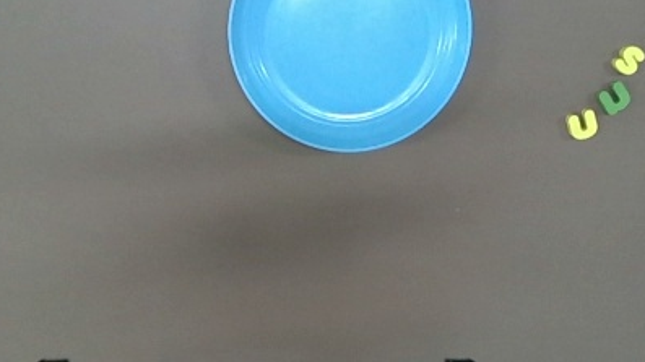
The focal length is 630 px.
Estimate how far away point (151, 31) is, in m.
0.53
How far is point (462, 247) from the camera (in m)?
0.58
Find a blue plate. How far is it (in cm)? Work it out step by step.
Location: (350, 15)
Edges: (229, 30), (471, 30)
Span in pixels = 471 - 229 = 242 px
True span ≈ 19.6 cm
Distance from the camera = focal length · true span / span in pixels = 630 · 19.6 / 242 = 51.0 cm
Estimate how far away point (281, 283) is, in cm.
58.1
